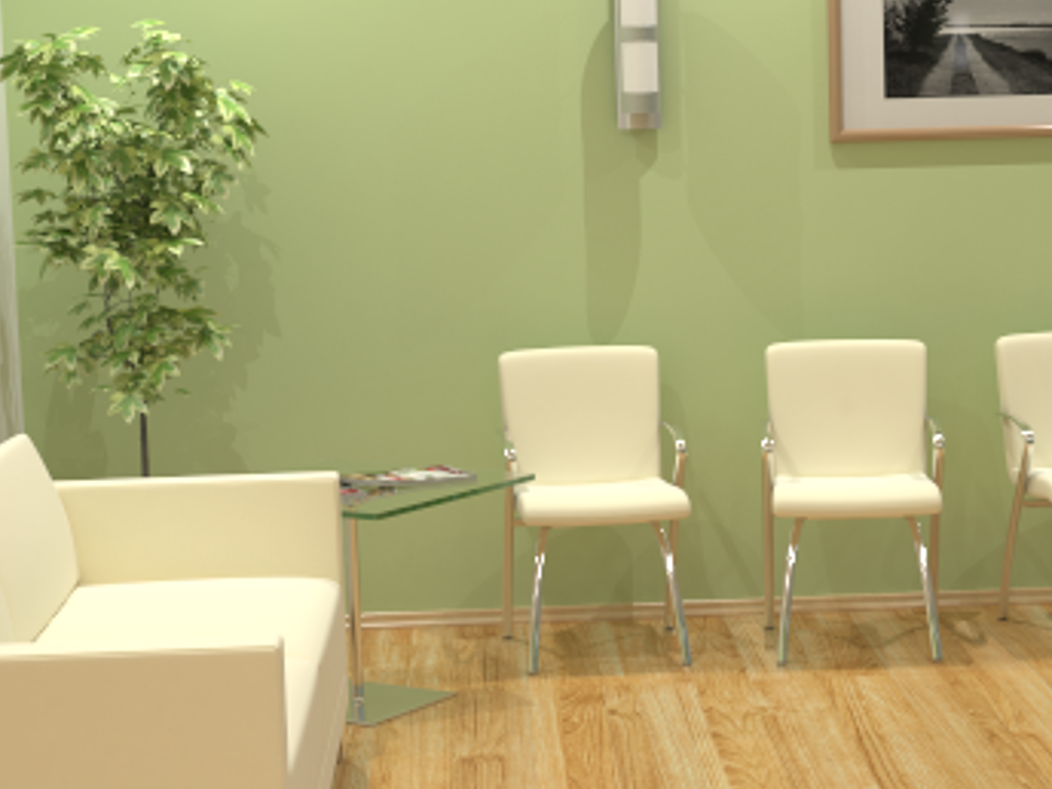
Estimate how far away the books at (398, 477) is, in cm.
749.9
